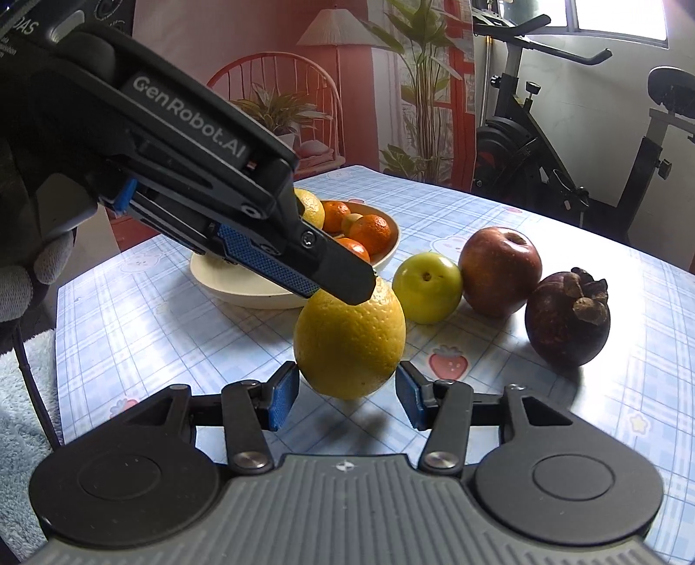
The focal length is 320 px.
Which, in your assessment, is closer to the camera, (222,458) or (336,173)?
(222,458)

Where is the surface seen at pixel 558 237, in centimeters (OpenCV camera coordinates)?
(25.2, -5.9, 32.2)

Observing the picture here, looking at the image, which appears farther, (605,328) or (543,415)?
(605,328)

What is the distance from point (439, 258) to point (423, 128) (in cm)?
91.5

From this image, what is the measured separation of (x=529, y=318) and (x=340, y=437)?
0.416 feet

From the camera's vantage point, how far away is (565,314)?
0.483 feet

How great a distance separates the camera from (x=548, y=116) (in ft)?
3.28

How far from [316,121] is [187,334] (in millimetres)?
796

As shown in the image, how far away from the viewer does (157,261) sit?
0.34 meters

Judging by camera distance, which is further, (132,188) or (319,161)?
(319,161)

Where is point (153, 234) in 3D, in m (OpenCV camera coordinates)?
(-0.553, -0.152, 0.813)

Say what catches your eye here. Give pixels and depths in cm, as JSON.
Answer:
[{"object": "lemon", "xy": [350, 343], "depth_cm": 12.4}, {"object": "tablecloth", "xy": [605, 400], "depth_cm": 14.0}]

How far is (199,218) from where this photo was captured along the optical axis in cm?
14.2

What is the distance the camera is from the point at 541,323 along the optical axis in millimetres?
159

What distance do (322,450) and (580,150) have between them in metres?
1.35

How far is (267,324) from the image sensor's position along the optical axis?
0.761 ft

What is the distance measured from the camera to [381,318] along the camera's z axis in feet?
0.42

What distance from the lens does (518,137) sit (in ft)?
3.00
